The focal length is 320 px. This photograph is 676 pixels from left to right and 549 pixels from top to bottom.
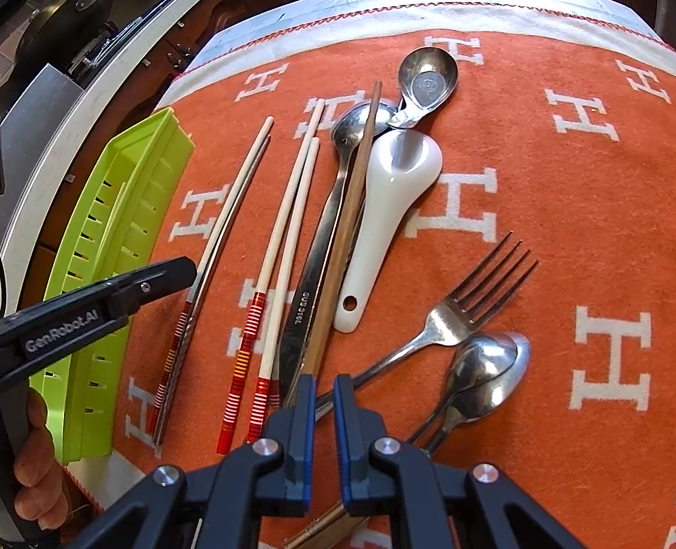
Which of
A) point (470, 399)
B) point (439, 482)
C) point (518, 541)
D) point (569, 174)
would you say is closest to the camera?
point (518, 541)

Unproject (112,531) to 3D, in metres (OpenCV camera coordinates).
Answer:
(-0.047, 0.053, 0.037)

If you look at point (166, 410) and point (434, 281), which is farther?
point (166, 410)

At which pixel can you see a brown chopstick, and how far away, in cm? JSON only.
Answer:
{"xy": [346, 233], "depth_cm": 14.8}

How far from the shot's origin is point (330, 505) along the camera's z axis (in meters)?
0.12

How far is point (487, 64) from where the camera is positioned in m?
0.18

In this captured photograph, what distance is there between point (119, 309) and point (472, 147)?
0.622 feet

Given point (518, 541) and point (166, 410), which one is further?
point (166, 410)

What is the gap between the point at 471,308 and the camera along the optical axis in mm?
130

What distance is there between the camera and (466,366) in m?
0.12

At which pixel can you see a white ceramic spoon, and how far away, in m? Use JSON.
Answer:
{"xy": [389, 205], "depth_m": 0.147}

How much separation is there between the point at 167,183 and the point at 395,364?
225 mm

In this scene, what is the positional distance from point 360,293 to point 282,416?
0.228ft

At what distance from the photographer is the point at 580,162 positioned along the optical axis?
13.3cm

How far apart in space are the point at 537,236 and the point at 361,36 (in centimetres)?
24.0

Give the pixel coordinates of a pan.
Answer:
(63, 12)

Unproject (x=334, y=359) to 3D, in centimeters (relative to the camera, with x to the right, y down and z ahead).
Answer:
(-0.1, 3.9, 14.4)

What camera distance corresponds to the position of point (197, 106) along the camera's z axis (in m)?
0.29

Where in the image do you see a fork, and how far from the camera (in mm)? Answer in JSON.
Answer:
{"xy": [468, 305], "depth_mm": 131}

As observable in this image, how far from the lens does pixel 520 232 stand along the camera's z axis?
134 mm

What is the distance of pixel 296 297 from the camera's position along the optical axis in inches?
6.21
